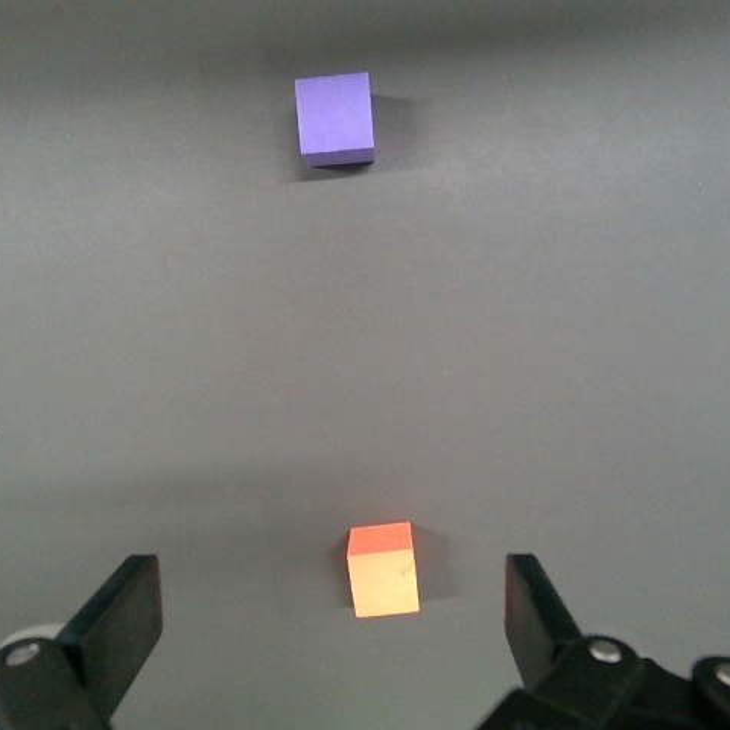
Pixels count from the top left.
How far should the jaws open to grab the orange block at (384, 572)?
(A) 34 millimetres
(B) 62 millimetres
B
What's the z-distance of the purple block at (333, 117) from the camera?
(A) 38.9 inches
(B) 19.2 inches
B
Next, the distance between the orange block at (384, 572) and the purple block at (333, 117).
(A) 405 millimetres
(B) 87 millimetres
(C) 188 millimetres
A
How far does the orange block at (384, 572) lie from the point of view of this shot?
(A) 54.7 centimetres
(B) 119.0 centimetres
A
